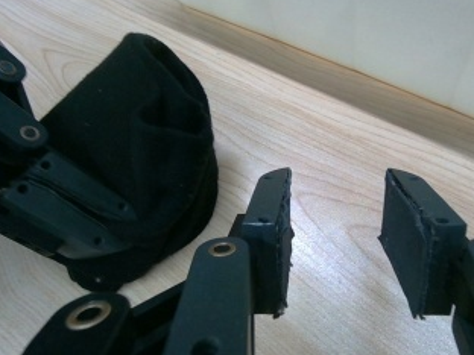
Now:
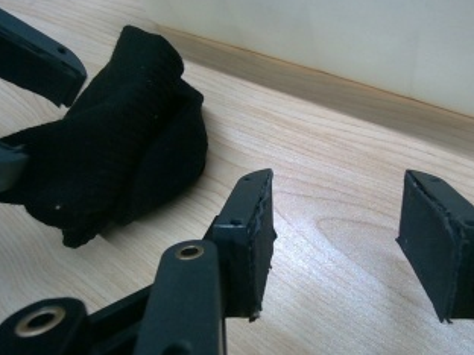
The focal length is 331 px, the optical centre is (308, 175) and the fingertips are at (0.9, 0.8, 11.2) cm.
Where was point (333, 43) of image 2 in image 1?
[376, 44]
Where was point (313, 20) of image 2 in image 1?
[360, 19]
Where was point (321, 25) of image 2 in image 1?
[367, 24]
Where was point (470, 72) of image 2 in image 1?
out of view
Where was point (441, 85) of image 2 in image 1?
out of view
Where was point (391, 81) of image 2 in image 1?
[431, 88]
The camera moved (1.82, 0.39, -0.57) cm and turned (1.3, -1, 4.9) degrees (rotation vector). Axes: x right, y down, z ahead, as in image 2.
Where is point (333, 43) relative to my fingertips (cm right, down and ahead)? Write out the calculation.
Match in image 1: (376, 44)
Lens distortion: small
Corrected for the turn = (376, 44) rotated by (-1.3, 1, -4.9) degrees = (370, 47)
Shift in x = 370 - 333 = 37 px
Pixels from centre = 370 - 308 = 62 px
Depth = (focal length * move right - pixels from centre * move ahead) / shift = (331 * 1.82 - 62 * (-0.57)) / 37 = (602.42 - (-35.34)) / 37 = 637.76 / 37 = 17.2 cm
Right of the camera = (x - centre x) * depth / focal length = (333 - 308) * 17.2 / 331 = 1.3 cm
Down from the camera = (y - centre y) * depth / focal length = (43 - 175) * 17.2 / 331 = -6.9 cm
Offset = (right, down, depth) - fingertips = (1.3, -6.9, 17.2) - (0.9, 0.8, 11.2) = (0.4, -7.7, 6.0) cm
Would the fingertips close on that exact spot? no
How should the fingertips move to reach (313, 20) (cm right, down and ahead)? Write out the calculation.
Match in image 1: (360, 19)
Lens distortion: small
Corrected for the turn = (360, 19) rotated by (-1.3, 1, -4.9) degrees = (352, 24)
Shift in x = 352 - 313 = 39 px
Pixels from centre = 352 - 308 = 44 px
Depth = (focal length * move right - pixels from centre * move ahead) / shift = (331 * 1.82 - 44 * (-0.57)) / 39 = (602.42 - (-25.08)) / 39 = 627.5 / 39 = 16.1 cm
Right of the camera = (x - centre x) * depth / focal length = (313 - 308) * 16.1 / 331 = 0.2 cm
Down from the camera = (y - centre y) * depth / focal length = (20 - 175) * 16.1 / 331 = -7.5 cm
Offset = (right, down, depth) - fingertips = (0.2, -7.5, 16.1) - (0.9, 0.8, 11.2) = (-0.7, -8.3, 4.9) cm
Would the fingertips close on that exact spot? no
